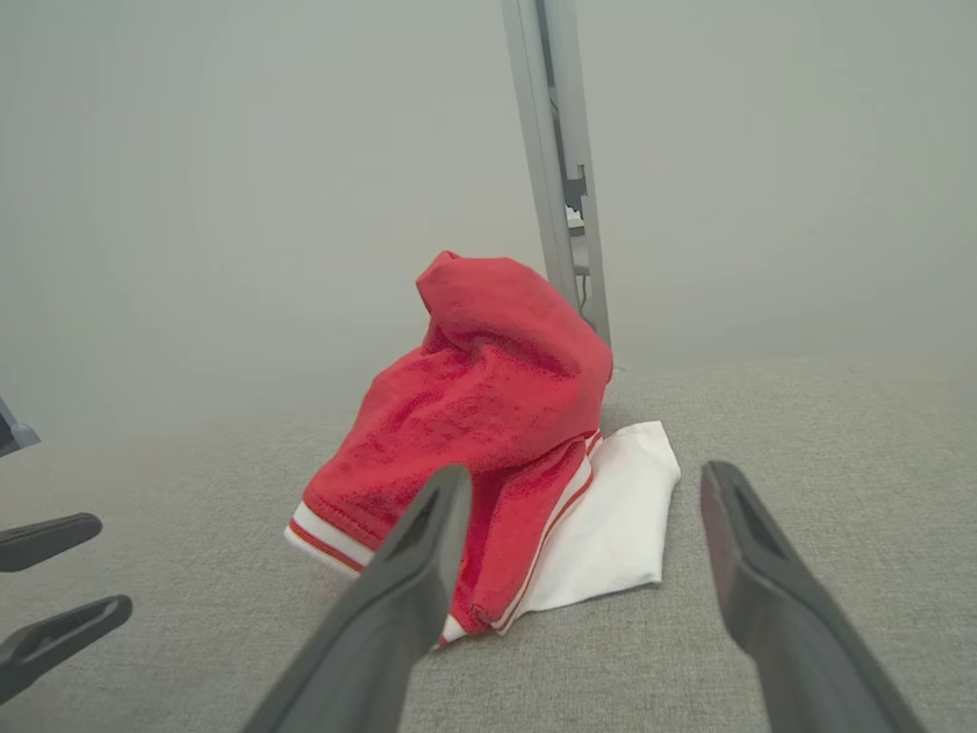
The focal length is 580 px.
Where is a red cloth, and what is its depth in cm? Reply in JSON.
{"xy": [487, 402], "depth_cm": 24.0}
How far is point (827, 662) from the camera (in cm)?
6.7
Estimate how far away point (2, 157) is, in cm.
73.5
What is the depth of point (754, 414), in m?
0.38
